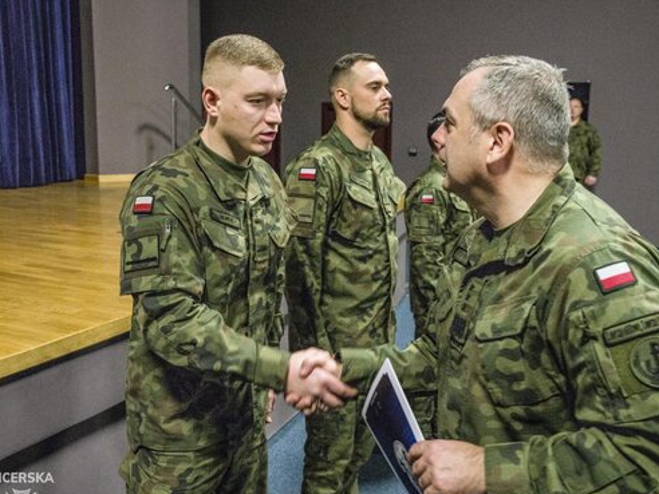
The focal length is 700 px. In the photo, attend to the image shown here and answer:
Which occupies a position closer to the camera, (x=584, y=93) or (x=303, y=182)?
(x=303, y=182)

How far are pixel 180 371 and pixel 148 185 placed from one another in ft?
1.36

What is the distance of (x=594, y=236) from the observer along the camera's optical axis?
105cm

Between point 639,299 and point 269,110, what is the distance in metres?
0.96

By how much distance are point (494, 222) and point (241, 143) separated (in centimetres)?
66

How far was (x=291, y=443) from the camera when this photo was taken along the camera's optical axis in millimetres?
3144

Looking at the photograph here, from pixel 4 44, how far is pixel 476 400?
6.04m

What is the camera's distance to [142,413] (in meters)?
1.56

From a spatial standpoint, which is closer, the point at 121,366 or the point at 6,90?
the point at 121,366

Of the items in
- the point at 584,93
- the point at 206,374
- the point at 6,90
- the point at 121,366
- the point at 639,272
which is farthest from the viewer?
the point at 584,93

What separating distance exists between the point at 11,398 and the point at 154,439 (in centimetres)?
47

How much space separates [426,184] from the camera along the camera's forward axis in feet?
9.74

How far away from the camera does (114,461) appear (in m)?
2.17

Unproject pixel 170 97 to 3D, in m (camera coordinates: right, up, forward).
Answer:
(-1.58, 1.49, 6.96)

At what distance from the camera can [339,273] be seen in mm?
2379

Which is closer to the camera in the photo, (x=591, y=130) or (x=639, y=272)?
(x=639, y=272)

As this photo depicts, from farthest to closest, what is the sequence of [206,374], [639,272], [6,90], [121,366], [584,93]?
[584,93]
[6,90]
[121,366]
[206,374]
[639,272]

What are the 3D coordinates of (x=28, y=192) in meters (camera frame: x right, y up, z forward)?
(-2.55, 0.46, 5.87)

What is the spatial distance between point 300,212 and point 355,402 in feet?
2.16

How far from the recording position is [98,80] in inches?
255

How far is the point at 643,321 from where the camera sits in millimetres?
947

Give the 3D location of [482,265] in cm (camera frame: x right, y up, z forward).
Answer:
(26, -3, 119)

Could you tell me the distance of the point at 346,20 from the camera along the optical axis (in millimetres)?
8626
